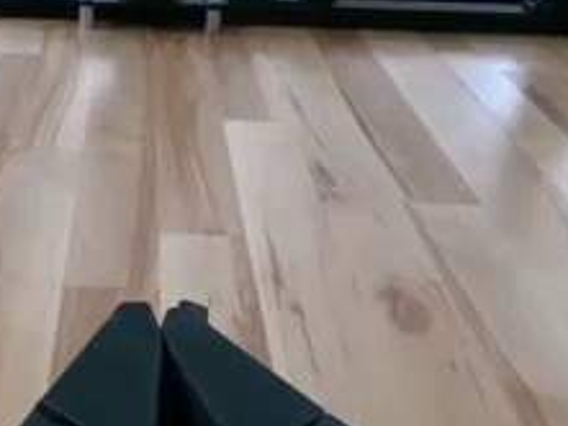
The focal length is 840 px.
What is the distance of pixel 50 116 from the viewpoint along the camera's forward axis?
1.755 ft

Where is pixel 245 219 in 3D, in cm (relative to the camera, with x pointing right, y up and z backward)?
(-2.2, -0.3, -44.2)

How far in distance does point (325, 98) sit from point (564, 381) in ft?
0.99

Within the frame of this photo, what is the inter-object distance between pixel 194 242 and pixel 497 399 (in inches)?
6.07

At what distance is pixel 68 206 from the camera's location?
432 millimetres

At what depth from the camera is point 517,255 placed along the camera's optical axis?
1.473 feet

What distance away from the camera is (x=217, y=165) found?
49.5 centimetres

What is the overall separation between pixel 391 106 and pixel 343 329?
0.28 meters

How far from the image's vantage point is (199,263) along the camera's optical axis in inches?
15.75

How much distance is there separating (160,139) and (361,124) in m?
0.14

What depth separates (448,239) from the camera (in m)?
0.45

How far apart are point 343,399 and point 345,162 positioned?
0.706 ft

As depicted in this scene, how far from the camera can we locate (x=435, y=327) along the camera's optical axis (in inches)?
15.03

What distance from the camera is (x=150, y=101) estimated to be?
1.887 ft

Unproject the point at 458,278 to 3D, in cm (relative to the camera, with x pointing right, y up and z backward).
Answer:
(7.8, -3.1, -42.0)

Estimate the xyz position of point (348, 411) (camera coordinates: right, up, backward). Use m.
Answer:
(0.022, -0.074, -0.325)

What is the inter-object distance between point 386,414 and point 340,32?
493 mm

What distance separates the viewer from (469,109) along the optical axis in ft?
2.05
